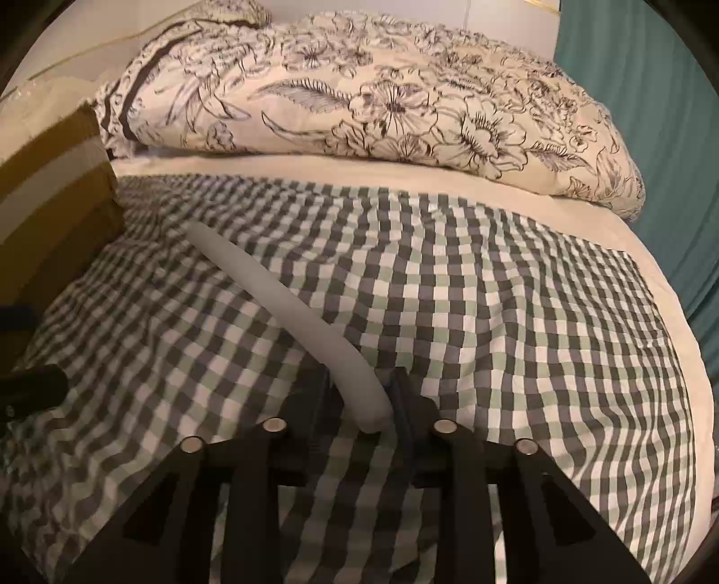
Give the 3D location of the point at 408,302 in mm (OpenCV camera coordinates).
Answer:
(30, 0, 164)

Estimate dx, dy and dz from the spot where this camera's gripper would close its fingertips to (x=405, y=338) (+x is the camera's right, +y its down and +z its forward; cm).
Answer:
(2.4, -1.7, 2.0)

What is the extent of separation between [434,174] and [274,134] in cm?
20.8

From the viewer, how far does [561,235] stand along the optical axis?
218mm

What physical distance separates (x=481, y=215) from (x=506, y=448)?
19.6 cm

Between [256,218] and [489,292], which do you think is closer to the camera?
[489,292]

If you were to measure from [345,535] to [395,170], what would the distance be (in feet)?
1.094

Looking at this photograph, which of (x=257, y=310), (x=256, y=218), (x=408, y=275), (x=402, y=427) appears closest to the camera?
(x=402, y=427)

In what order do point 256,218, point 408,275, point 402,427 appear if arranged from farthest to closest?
1. point 256,218
2. point 408,275
3. point 402,427

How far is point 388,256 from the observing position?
0.615 ft

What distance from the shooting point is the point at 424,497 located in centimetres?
9.2

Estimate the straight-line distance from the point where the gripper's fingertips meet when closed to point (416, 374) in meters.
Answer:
0.029

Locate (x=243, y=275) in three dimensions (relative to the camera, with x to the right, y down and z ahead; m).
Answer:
(-0.073, -0.017, 0.166)

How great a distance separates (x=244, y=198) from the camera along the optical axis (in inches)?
9.66

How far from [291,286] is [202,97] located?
0.342m

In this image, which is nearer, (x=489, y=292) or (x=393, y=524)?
(x=393, y=524)

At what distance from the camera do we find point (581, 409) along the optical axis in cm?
11.2

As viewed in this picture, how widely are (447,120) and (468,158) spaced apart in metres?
0.057

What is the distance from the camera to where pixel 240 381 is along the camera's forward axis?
0.421 feet

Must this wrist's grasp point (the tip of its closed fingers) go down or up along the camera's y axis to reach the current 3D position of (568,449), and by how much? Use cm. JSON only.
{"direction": "down", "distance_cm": 4.0}

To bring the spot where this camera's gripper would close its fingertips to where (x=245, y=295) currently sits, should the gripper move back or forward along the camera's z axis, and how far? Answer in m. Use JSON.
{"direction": "forward", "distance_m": 0.034}

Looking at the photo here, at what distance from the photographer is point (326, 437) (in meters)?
0.114

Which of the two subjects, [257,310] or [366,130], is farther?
[366,130]

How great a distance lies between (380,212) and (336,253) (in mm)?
60

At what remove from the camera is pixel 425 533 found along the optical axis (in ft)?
0.264

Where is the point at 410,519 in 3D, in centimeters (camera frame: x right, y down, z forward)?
(2.1, 8.8, 8.6)

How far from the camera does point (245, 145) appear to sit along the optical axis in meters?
0.313
